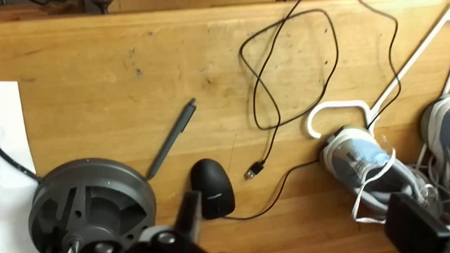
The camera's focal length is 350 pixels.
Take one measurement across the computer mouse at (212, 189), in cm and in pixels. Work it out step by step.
Physical size ≈ 10.2 cm
Edges: (198, 160), (225, 216)
Size in pixels = sqrt((225 - 198)^2 + (216 - 160)^2) = 62 px
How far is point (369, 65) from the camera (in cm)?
51.1
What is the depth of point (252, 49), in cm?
46.3
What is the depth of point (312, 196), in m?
0.606
